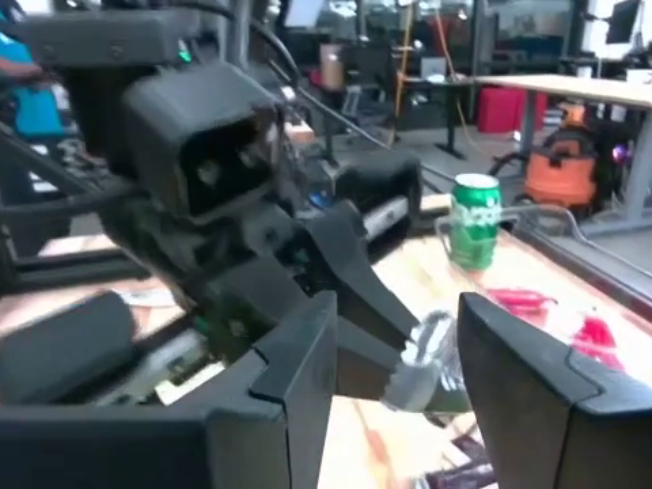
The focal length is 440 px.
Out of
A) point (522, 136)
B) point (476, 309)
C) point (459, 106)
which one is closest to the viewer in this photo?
point (476, 309)

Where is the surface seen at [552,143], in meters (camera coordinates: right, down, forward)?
(1.603, -0.718, 2.998)

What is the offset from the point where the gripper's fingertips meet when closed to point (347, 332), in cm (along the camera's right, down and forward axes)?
(-1.3, 1.2, 4.2)

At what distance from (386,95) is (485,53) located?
1.226 meters

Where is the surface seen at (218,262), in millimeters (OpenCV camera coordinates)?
(-41, 7, 174)

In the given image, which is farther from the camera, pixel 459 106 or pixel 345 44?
pixel 459 106

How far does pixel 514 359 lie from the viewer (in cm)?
7.3

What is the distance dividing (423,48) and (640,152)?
7.292 ft

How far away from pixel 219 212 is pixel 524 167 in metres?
3.701

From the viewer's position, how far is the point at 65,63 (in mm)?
188

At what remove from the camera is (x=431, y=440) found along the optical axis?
1.125 ft

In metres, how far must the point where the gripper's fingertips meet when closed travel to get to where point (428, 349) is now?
0.014

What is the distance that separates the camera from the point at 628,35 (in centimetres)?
344.8

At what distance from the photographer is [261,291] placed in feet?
0.513

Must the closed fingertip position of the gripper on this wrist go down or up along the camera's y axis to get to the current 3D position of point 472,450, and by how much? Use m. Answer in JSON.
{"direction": "down", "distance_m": 0.138}

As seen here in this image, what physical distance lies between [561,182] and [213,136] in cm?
322.0

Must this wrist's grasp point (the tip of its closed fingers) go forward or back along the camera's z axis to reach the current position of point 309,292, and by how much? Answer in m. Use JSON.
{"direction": "forward", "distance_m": 0.077}

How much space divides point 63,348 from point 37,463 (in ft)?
0.374

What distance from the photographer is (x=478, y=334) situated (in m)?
0.088

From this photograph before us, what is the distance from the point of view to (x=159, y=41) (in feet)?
0.601

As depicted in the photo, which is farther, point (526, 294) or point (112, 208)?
point (526, 294)

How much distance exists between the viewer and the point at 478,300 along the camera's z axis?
9.7 cm

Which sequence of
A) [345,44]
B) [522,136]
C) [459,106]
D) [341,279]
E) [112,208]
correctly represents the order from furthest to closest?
[459,106] → [345,44] → [522,136] → [112,208] → [341,279]

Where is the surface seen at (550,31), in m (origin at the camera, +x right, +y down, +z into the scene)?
(2.356, -2.232, 4.413)

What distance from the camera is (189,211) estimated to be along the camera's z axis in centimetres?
17.1

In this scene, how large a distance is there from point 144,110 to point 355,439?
292mm

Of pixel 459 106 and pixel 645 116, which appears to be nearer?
pixel 645 116
